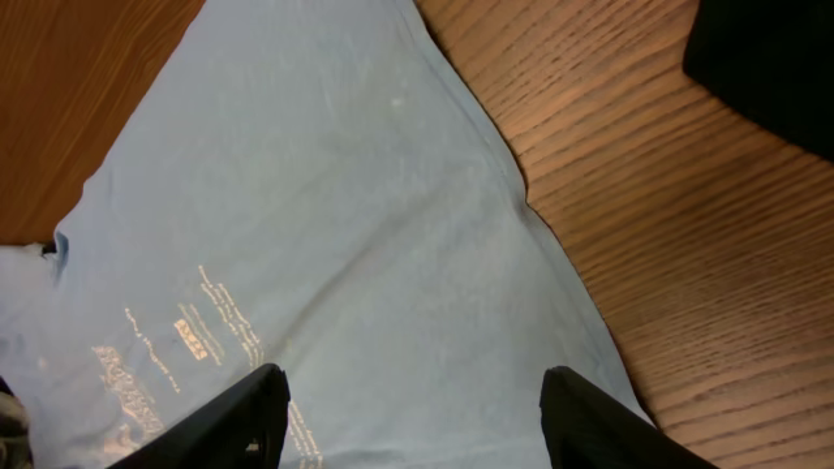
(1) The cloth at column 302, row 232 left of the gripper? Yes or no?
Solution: yes
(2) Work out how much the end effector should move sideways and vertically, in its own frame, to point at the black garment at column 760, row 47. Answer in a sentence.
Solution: The gripper should go 141 mm to the right and 69 mm up.
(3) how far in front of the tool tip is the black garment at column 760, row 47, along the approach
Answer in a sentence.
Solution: The fingertips would draw level with the black garment at column 760, row 47 after a forward move of 116 mm.
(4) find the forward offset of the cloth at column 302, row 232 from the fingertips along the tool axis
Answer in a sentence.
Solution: The gripper's remaining advance to be level with the cloth at column 302, row 232 is 201 mm.
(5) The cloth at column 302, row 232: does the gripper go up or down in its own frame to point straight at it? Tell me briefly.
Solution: It's down in the gripper's frame.
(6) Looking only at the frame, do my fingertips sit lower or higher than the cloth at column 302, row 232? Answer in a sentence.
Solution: The fingertips are lower in the frame.
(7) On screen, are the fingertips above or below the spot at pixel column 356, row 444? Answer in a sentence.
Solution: The fingertips appear above the spot at pixel column 356, row 444 in the shot.
